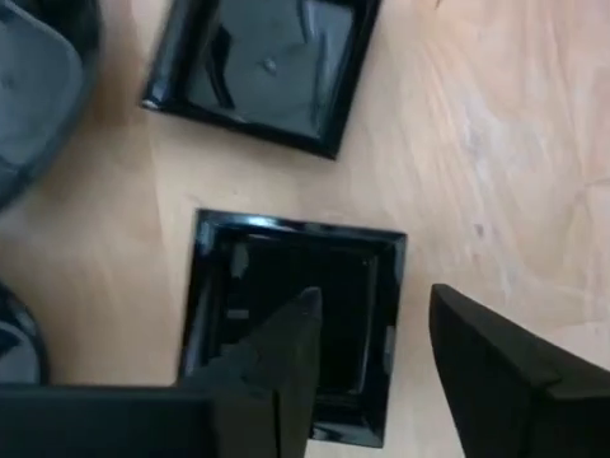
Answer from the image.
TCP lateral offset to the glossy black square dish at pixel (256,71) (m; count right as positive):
-0.035
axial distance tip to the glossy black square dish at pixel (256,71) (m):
0.044
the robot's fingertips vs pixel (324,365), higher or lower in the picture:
higher
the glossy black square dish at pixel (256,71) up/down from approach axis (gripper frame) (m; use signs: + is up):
+0.057
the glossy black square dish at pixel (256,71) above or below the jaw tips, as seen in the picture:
above
